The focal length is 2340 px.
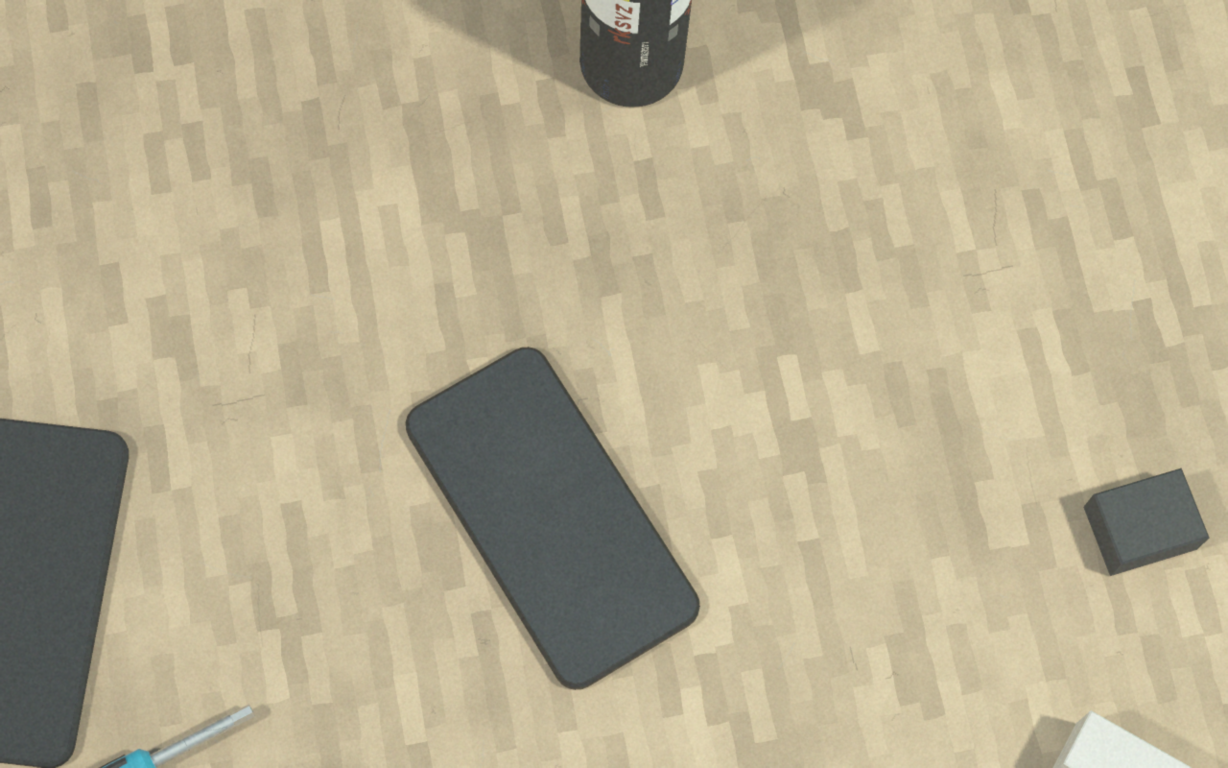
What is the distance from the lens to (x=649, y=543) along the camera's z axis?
110.4 centimetres

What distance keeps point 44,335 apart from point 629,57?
31.4 cm

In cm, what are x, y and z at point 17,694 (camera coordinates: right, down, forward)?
(-27.3, 14.2, 107.3)

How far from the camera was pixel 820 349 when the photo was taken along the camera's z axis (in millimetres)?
1146

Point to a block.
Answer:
(1145,521)

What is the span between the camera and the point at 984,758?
3.558ft

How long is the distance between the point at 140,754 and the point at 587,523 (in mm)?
231

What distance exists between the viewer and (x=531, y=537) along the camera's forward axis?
1104 mm

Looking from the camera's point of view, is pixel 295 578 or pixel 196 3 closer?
pixel 295 578

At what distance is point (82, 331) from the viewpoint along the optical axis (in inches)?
44.85

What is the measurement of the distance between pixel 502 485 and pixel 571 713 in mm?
113

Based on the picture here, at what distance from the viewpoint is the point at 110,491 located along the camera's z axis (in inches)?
43.52

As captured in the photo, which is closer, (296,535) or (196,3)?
(296,535)

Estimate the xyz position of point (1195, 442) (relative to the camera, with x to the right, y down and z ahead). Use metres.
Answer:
(0.282, 0.028, 1.137)

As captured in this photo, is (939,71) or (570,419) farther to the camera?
(939,71)

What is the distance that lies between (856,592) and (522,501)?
16.4 centimetres

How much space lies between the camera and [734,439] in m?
1.131

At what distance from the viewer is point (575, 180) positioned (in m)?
1.172
